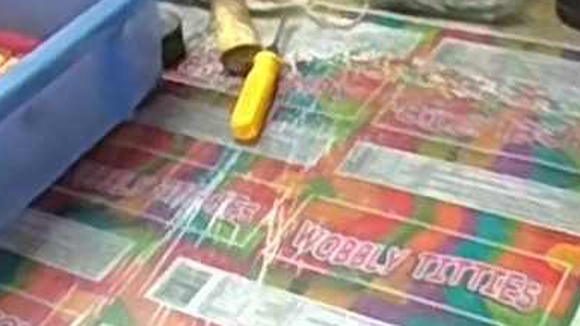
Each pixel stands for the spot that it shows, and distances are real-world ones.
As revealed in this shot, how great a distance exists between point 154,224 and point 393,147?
5.10 inches

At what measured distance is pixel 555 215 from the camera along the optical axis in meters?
0.488

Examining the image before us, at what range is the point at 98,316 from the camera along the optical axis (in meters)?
0.458

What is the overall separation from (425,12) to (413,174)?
15.4cm

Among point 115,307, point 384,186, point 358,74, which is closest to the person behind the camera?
point 115,307

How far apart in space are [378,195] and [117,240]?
126 mm

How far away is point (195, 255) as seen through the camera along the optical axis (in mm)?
485

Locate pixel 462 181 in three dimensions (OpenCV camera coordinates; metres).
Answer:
(0.084, 0.009, 0.518)

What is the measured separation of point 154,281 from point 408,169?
5.55 inches

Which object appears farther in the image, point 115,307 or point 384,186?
point 384,186

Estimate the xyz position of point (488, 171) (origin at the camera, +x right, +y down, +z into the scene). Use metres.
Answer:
(0.098, 0.004, 0.525)

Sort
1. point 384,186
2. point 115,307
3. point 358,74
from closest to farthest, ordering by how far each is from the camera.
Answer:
1. point 115,307
2. point 384,186
3. point 358,74

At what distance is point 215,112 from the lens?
23.06 inches

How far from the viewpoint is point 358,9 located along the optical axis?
65.8 cm

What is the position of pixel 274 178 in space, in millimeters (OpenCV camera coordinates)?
(-8, 8, 530)

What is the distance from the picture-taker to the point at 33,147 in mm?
503

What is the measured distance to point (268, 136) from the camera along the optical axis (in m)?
0.560

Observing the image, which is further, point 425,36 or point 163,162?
point 425,36

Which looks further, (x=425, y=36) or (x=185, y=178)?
(x=425, y=36)

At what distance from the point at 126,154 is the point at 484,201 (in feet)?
0.605

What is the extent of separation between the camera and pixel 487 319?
1.463ft

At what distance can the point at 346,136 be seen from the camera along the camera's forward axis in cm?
55.7
